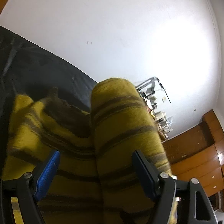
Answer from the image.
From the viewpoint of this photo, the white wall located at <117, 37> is 1.27 metres away.
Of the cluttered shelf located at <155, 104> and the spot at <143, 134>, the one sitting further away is the cluttered shelf located at <155, 104>.
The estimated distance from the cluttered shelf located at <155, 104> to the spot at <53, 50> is 2.01 metres.
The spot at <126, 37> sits 1.28 metres from the camera.
